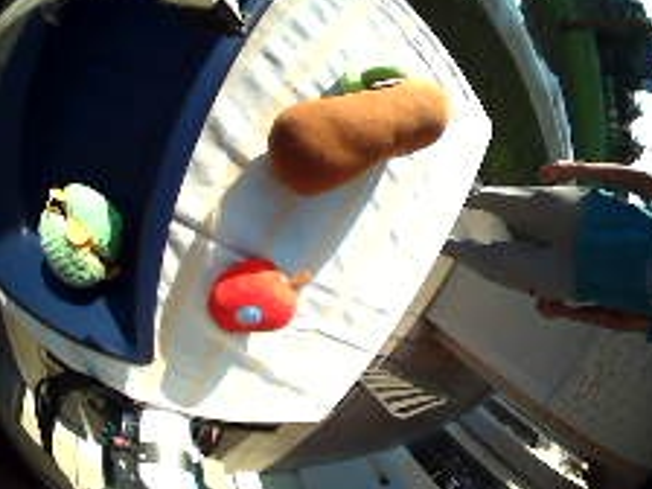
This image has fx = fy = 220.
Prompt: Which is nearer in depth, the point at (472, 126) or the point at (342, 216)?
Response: the point at (342, 216)

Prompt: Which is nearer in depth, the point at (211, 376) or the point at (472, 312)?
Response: the point at (211, 376)

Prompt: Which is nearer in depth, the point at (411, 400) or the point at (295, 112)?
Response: the point at (295, 112)

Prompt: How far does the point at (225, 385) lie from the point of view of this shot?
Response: approx. 28.9 centimetres

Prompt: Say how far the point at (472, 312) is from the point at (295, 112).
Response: approx. 182.9 centimetres

